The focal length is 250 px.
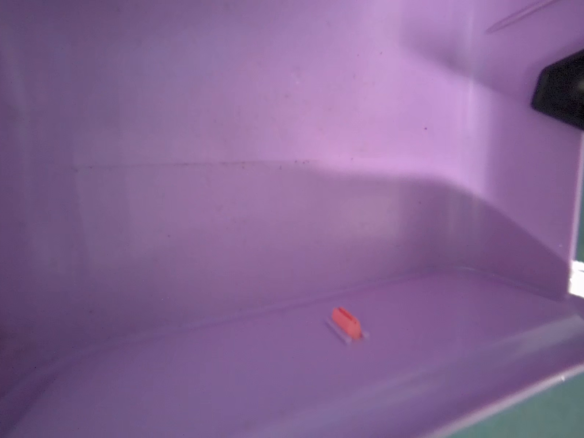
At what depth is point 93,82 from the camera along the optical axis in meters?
0.083

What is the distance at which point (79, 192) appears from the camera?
0.088 meters

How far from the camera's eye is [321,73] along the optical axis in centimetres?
10.6

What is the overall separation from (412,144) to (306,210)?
0.213ft

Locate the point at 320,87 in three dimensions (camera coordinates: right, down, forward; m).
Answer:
(0.013, -0.054, 0.108)

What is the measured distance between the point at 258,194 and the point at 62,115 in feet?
0.239

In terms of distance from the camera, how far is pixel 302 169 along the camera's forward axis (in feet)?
0.364

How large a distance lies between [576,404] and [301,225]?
0.268 metres

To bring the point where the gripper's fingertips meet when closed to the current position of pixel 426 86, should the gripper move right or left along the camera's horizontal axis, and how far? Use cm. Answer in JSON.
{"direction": "right", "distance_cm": 6.7}

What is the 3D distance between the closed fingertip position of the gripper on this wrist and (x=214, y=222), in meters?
0.058

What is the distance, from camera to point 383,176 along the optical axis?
0.406ft

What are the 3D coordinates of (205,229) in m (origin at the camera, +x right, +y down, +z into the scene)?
(-0.036, 0.004, 0.103)

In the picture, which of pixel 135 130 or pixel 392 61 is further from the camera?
pixel 392 61

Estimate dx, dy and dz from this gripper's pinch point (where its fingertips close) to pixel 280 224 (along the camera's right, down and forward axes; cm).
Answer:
(-0.4, -4.6, 1.5)

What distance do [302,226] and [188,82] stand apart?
7.1 centimetres

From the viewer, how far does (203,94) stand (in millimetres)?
94

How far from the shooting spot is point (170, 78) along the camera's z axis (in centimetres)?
8.9

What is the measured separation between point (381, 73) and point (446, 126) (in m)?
0.046

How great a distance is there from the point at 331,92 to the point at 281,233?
0.209 feet

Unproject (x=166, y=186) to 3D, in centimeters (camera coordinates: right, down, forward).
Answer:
(-4.9, -1.2, 9.6)

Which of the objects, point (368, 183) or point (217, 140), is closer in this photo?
point (217, 140)

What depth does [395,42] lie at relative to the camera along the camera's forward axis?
114 millimetres

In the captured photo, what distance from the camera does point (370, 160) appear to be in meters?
0.120
